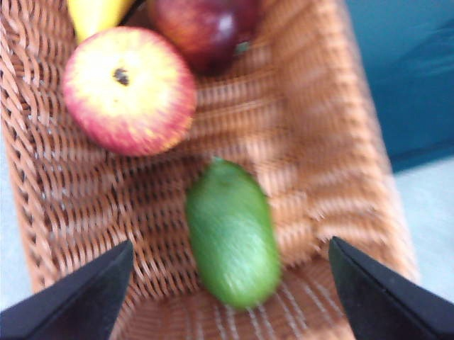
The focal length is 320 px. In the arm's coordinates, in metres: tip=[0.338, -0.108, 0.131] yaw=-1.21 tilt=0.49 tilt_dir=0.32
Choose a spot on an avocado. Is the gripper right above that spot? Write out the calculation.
Avocado: pixel (233, 244)
Where the gripper would land: (232, 238)
Gap right in the picture ≈ 0.001 m
Gap up in the picture ≈ -0.004 m
Picture right, in the arm's axes = (cos(yaw), sin(yaw)) = (cos(-1.21), sin(-1.21)) = (0.353, -0.936)
Picture up, in the arm's axes = (-sin(yaw), cos(yaw)) = (0.936, 0.353)
Move = gap right × picture right + gap up × picture up = 0.001 × (0.353, -0.936) + (-0.004) × (0.936, 0.353) = (-0.003, -0.002) m
Target = tip + move = (0.338, -0.108) + (-0.003, -0.002) = (0.335, -0.110) m
Length of the move = √((-0.003)² + (-0.002)²) = 0.004 m
Lined up (within 0.02 m)? 0.004 < 0.02, so yes
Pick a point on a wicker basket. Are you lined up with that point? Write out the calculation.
Wicker basket: pixel (333, 176)
Where the gripper would land: (232, 238)
Gap right in the picture ≈ 0.065 m
Gap up in the picture ≈ 0.035 m
Picture right, in the arm's axes = (cos(yaw), sin(yaw)) = (cos(-1.21), sin(-1.21)) = (0.353, -0.936)
Picture up, in the arm's axes = (-sin(yaw), cos(yaw)) = (0.936, 0.353)
Move = gap right × picture right + gap up × picture up = 0.065 × (0.353, -0.936) + 0.035 × (0.936, 0.353) = (0.056, -0.048) m
Target = tip + move = (0.338, -0.108) + (0.056, -0.048) = (0.394, -0.156) m
Length of the move = √(0.056² + (-0.048)²) = 0.074 m
Lined up (within 0.02 m)? 0.074 ≥ 0.02, so no
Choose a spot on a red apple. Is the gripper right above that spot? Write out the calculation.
Red apple: pixel (128, 91)
Where the gripper would land: (232, 238)
Gap right in the picture ≈ -0.050 m
Gap up in the picture ≈ 0.073 m
Picture right, in the arm's axes = (cos(yaw), sin(yaw)) = (cos(-1.21), sin(-1.21)) = (0.353, -0.936)
Picture up, in the arm's axes = (-sin(yaw), cos(yaw)) = (0.936, 0.353)
Move = gap right × picture right + gap up × picture up = -0.050 × (0.353, -0.936) + 0.073 × (0.936, 0.353) = (0.051, 0.073) m
Target = tip + move = (0.338, -0.108) + (0.051, 0.073) = (0.389, -0.035) m
Length of the move = √(0.051² + 0.073²) = 0.089 m
Lined up (within 0.02 m)? 0.089 ≥ 0.02, so no
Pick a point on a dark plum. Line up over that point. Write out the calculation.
Dark plum: pixel (206, 27)
Where the gripper would land: (232, 238)
Gap right in the picture ≈ -0.013 m
Gap up in the picture ≈ 0.115 m
Picture right, in the arm's axes = (cos(yaw), sin(yaw)) = (cos(-1.21), sin(-1.21)) = (0.353, -0.936)
Picture up, in the arm's axes = (-sin(yaw), cos(yaw)) = (0.936, 0.353)
Move = gap right × picture right + gap up × picture up = -0.013 × (0.353, -0.936) + 0.115 × (0.936, 0.353) = (0.103, 0.053) m
Target = tip + move = (0.338, -0.108) + (0.103, 0.053) = (0.441, -0.055) m
Length of the move = √(0.103² + 0.053²) = 0.116 m
Already lined up (within 0.02 m)? 0.116 ≥ 0.02, so no
